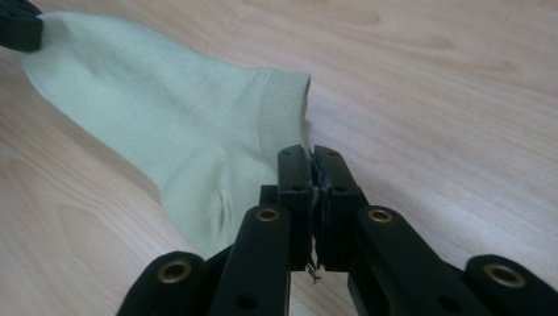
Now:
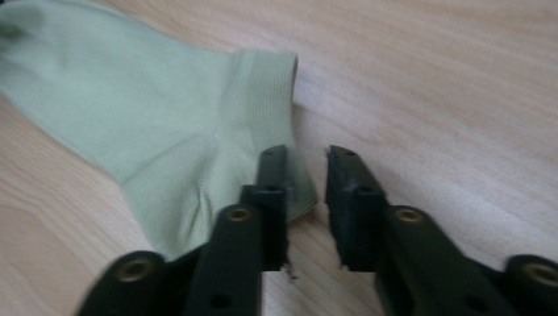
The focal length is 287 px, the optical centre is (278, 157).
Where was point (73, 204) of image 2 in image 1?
[127, 207]
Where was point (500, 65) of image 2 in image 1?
[472, 103]
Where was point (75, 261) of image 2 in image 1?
[129, 253]
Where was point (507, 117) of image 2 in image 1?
[478, 144]
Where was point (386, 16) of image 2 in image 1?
[383, 62]
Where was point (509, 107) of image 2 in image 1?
[479, 135]
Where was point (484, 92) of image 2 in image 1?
[460, 124]
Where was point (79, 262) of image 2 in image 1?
[133, 254]
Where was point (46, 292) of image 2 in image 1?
[105, 278]
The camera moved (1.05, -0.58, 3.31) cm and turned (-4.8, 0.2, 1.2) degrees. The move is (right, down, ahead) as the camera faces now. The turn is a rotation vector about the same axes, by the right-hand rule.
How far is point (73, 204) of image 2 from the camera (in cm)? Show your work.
Same point in image 1: (127, 207)
Lens distortion: small
Without the rotation = (127, 207) rotated by (4.8, -0.2, -1.2) degrees = (128, 186)
Shift in x = 128 - 73 = 55 px
Pixels from centre = 128 - 278 = -150 px
Depth = (focal length * move right - pixels from centre * move ahead) / shift = (287 * 1.05 - (-150) * 3.31) / 55 = (301.35 - (-496.5)) / 55 = 797.85 / 55 = 14.5 cm
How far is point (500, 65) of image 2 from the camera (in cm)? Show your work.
Same point in image 1: (472, 103)
Lens distortion: small
Without the rotation = (472, 103) rotated by (4.8, -0.2, -1.2) degrees = (473, 74)
Shift in x = 473 - 500 = -27 px
Pixels from centre = 473 - 278 = 195 px
Depth = (focal length * move right - pixels from centre * move ahead) / shift = (287 * 1.05 - 195 * 3.31) / (-27) = (301.35 - 645.45) / (-27) = -344.1 / (-27) = 12.7 cm
